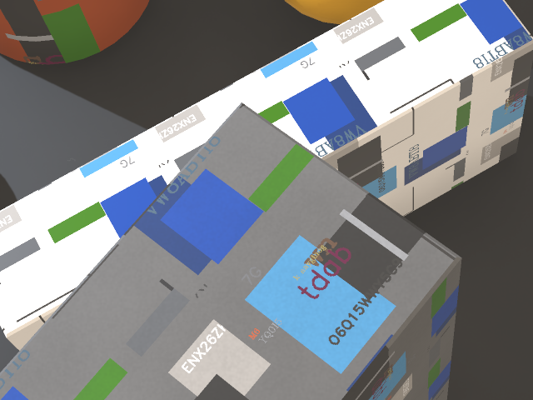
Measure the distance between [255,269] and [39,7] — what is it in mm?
242

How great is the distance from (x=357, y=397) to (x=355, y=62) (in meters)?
0.173

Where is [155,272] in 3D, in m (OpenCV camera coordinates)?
(-0.023, 0.015, 0.267)

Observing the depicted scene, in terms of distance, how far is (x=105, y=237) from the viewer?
397 millimetres

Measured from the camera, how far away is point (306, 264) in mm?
265

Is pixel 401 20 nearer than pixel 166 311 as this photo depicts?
No

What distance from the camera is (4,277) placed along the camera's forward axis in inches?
15.57

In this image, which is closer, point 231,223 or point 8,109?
point 231,223

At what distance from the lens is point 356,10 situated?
1.571 feet

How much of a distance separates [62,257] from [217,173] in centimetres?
13.4

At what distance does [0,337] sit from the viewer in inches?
18.91

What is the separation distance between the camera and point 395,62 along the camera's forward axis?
0.410m

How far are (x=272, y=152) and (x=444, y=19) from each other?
0.157 meters

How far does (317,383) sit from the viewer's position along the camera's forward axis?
0.836ft

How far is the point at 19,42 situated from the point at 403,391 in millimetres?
260

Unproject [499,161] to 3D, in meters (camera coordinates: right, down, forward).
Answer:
(0.088, -0.015, 0.485)

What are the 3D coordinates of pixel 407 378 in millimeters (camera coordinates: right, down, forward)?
(33, 41, 297)

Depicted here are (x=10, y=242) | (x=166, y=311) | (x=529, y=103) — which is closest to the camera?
(x=166, y=311)

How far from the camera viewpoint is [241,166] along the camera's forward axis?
275 millimetres

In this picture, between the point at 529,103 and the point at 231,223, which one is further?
the point at 529,103

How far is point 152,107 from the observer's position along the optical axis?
0.511 m

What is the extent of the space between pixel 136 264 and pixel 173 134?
144mm

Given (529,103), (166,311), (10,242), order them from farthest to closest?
(529,103) > (10,242) > (166,311)
